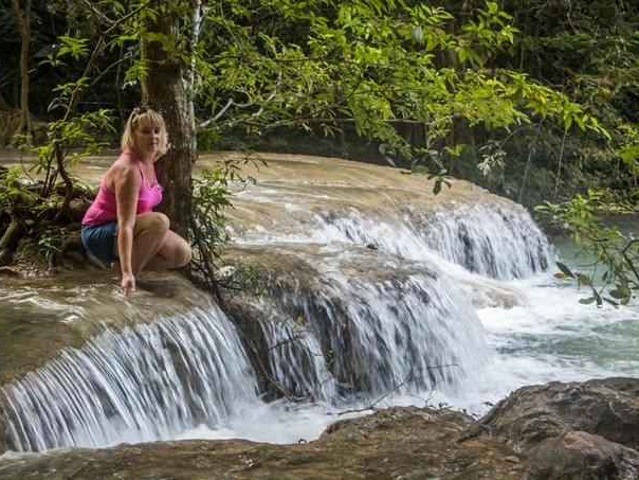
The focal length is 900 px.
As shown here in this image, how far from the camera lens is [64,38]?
18.1ft

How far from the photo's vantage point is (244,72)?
241 inches

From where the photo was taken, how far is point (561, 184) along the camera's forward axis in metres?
18.7

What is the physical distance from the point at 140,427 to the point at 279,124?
94.5 inches

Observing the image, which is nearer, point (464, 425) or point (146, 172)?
point (464, 425)

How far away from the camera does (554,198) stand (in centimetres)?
1793

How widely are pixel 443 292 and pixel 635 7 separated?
14884 millimetres

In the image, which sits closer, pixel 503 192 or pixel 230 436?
pixel 230 436

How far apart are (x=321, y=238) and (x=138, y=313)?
160 inches

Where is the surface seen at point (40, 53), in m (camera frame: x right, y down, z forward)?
(-5.45, -3.64, 17.47)

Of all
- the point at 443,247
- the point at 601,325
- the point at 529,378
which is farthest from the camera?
the point at 443,247

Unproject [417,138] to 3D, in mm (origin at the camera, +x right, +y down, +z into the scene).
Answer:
(2121, -2202, 19435)

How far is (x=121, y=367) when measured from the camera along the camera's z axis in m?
4.80

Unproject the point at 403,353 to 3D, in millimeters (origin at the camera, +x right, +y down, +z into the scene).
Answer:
(651, 876, 6938)

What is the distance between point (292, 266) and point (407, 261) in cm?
156

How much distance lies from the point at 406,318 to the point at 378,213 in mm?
3524

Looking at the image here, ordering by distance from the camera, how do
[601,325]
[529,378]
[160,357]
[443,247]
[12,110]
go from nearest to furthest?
[160,357] < [529,378] < [601,325] < [443,247] < [12,110]

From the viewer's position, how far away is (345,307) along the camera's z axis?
263 inches

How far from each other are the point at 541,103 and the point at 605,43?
12.7 meters

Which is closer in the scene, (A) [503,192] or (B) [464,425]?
(B) [464,425]

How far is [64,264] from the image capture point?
6064 mm

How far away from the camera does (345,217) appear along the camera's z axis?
9.88m

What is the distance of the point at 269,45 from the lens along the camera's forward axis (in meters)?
5.88
